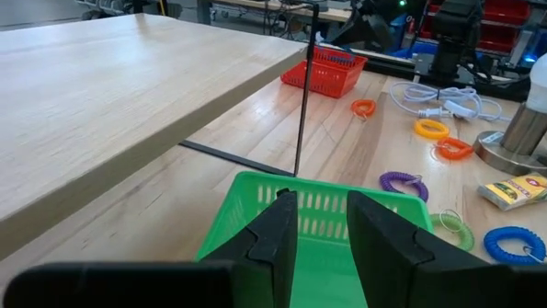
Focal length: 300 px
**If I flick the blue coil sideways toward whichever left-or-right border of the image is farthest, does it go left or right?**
left

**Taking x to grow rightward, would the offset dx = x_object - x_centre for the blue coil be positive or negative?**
positive

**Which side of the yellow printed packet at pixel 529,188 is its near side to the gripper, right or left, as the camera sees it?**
left

